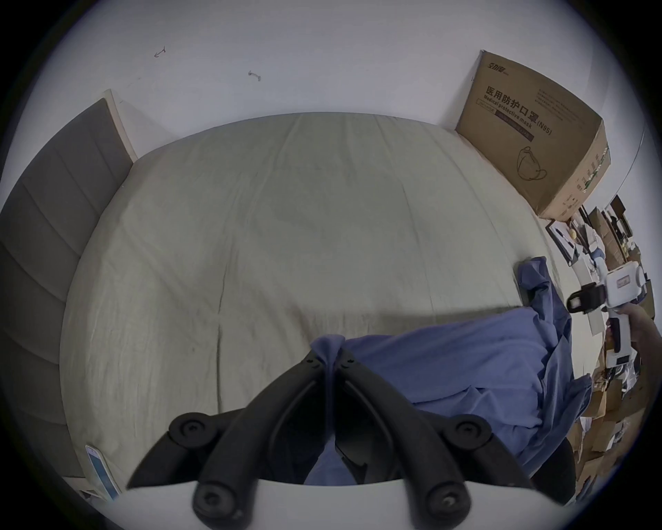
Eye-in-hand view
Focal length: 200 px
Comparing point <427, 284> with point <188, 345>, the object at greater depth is point <427, 284>.
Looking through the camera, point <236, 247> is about two hundred fifty-nine millimetres away.
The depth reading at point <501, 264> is two hundred eighty millimetres.
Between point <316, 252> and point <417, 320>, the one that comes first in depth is point <417, 320>.
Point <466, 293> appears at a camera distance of two hundred forty-five millimetres.
